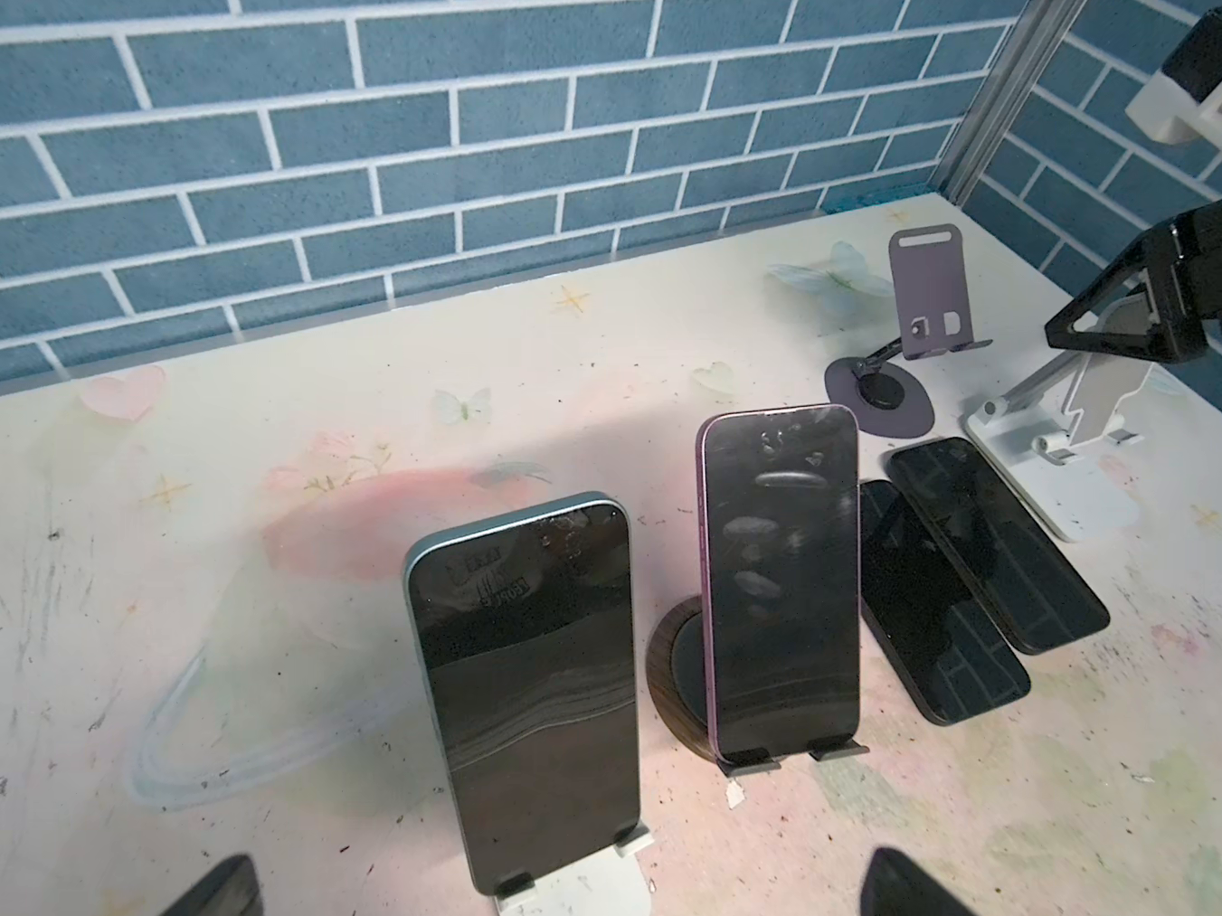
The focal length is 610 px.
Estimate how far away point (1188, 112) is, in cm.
28.3
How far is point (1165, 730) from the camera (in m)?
0.345
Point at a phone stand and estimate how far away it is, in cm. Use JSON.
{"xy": [1034, 436], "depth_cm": 45.7}
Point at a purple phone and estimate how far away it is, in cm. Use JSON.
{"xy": [781, 563], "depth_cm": 25.9}
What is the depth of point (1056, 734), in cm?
33.7
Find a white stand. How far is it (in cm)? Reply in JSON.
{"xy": [582, 907], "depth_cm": 26.4}
